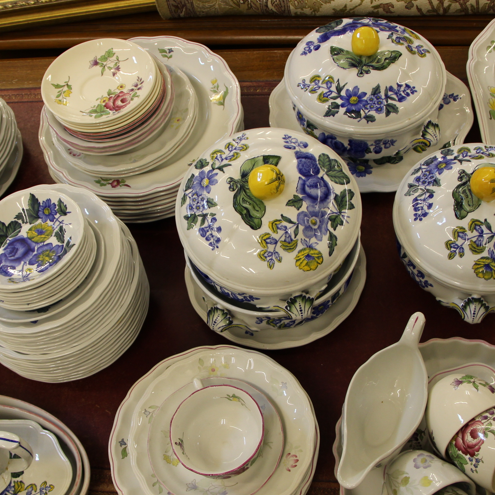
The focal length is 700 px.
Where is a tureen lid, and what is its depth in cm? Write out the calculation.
Location: (272, 217)
Endpoints: (175, 213), (361, 209)
Span in pixels = sqrt((361 - 175)^2 + (213 - 209)^2) = 186 px
True span: about 19.8 cm
Distance from the camera = focal length * true span / span in pixels = 700 * 19.8 / 186 = 74.5 cm
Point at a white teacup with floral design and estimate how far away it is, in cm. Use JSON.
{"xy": [414, 486], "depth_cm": 70.1}
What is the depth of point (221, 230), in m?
0.749
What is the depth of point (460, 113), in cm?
95.5
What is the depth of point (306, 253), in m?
0.738
